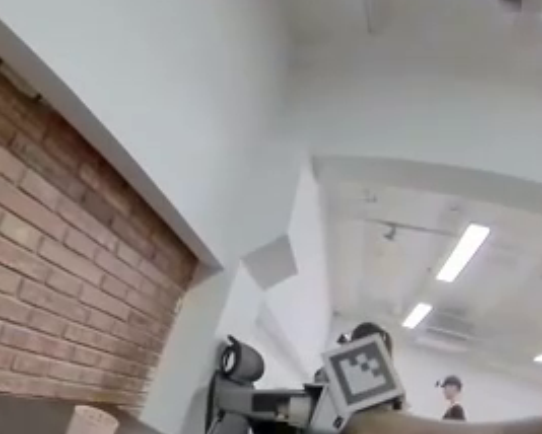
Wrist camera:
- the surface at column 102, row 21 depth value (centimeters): 60
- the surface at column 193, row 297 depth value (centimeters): 121
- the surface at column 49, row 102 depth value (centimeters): 56
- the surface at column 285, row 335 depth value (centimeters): 260
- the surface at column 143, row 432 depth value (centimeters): 67
